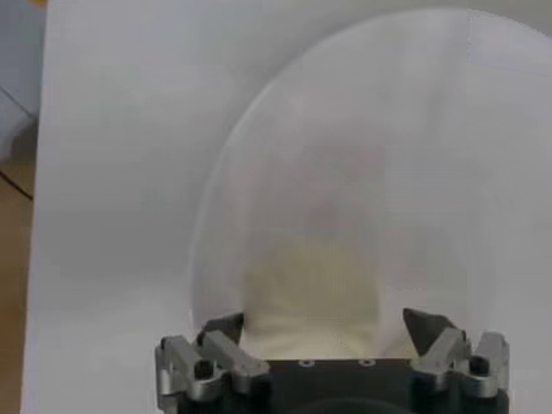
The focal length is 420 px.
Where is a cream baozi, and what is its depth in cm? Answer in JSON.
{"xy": [311, 282], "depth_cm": 24.7}
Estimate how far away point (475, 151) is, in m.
0.263
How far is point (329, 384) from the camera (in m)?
0.153
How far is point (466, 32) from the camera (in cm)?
23.8
